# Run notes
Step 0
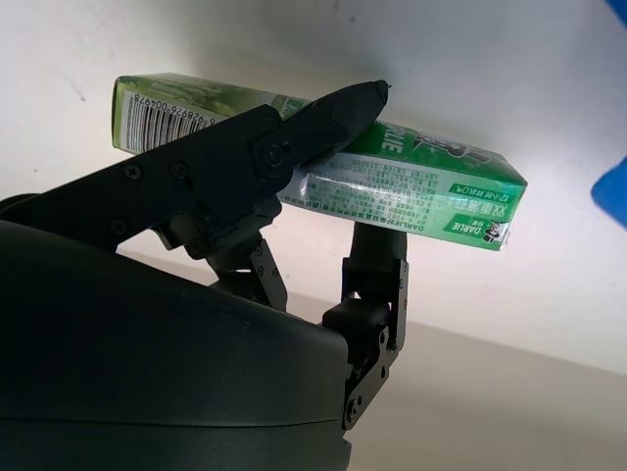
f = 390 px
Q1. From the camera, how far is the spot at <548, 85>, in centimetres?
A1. 14.7

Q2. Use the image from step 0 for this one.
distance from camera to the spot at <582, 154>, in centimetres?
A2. 17.8

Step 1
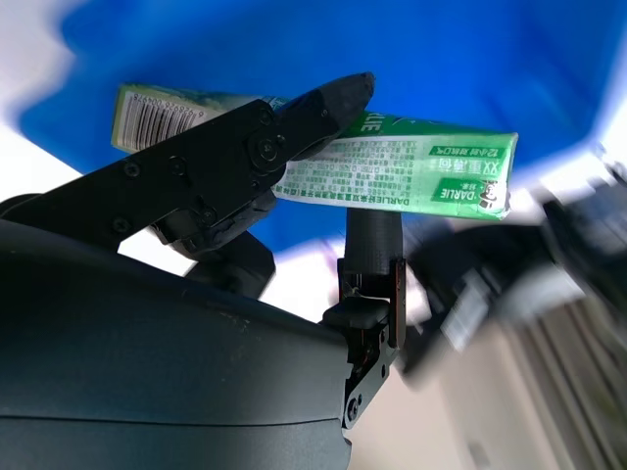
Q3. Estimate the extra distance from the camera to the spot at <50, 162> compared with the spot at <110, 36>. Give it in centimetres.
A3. 5.7

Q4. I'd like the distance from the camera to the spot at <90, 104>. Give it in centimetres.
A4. 22.9

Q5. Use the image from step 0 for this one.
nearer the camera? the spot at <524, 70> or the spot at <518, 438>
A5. spot at <524, 70>

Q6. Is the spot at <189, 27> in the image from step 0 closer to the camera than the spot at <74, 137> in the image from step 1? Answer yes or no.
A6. yes

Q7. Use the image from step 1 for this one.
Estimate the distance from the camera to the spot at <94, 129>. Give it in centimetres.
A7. 24.2

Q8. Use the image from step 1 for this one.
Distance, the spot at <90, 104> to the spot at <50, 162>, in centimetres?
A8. 6.0

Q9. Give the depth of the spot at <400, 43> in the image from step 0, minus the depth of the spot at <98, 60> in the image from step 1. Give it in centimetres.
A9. -6.8

